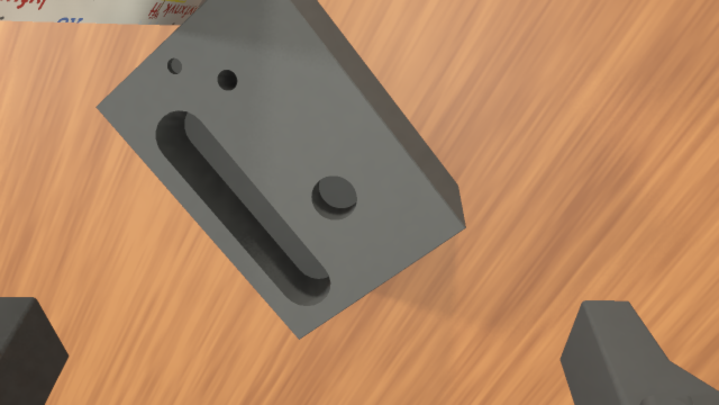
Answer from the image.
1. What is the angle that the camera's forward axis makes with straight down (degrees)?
about 19 deg
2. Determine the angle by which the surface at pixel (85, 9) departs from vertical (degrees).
about 0 deg
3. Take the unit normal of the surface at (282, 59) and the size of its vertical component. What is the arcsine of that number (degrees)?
about 90 deg
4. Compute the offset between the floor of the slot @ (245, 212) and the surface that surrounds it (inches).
about 1 inch
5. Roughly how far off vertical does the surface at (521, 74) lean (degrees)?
about 90 deg
